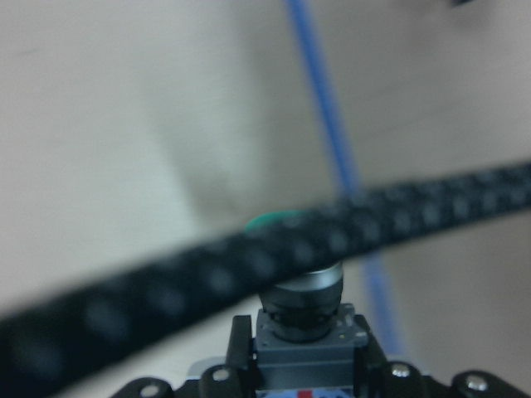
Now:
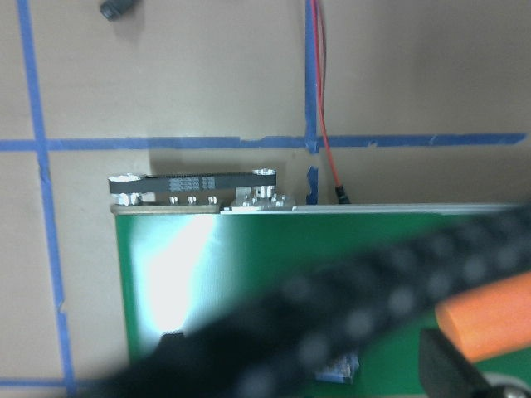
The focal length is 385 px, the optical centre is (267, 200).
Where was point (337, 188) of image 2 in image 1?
out of view
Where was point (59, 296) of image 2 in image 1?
out of view
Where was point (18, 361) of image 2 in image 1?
out of view
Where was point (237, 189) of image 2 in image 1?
out of view
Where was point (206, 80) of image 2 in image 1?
out of view
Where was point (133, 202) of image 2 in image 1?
out of view
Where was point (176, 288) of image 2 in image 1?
out of view
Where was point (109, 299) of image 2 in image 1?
out of view
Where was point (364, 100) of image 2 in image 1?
out of view
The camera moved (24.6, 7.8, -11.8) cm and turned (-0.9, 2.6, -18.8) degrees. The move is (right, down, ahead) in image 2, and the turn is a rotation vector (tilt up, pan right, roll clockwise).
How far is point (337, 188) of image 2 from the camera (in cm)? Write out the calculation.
Same point in image 1: out of view, so can't triangulate
Estimated depth ≈ 34.2 cm
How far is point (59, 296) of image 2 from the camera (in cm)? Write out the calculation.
Same point in image 1: out of view, so can't triangulate
Estimated depth ≈ 36.8 cm
